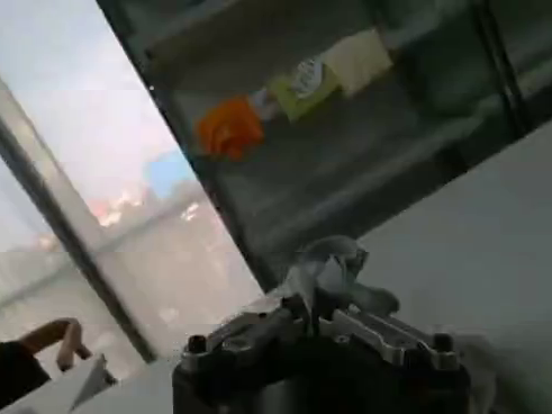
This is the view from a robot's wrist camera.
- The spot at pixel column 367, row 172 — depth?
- 1.28 meters.
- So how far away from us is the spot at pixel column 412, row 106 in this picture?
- 1.57 meters.
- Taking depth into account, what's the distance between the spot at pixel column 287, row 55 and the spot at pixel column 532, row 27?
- 1.12 meters.
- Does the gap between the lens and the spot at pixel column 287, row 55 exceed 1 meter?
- Yes.
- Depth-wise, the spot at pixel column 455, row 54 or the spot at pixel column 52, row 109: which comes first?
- The spot at pixel column 455, row 54.
